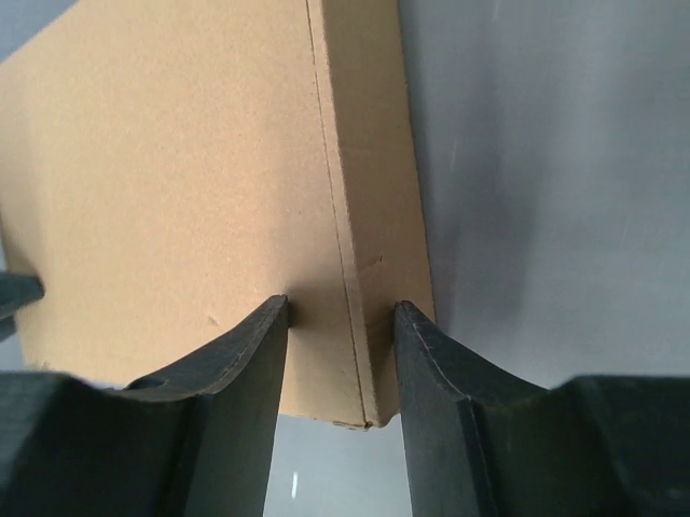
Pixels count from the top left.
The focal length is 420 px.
* **camera-to-pixel [243, 495] distance:** 8.7 centimetres
* **pixel [220, 401] depth estimate:** 7.0 centimetres
* **deeper object, pixel [590, 150] vs pixel [264, 487]:** pixel [590, 150]
* **depth at pixel [553, 78]:** 14.9 centimetres
* **pixel [547, 338] camera depth:** 16.2 centimetres
* **estimated 3D distance, pixel [650, 141] to pixel [547, 338]:** 7.7 centimetres
* **pixel [650, 141] camera range:** 13.7 centimetres
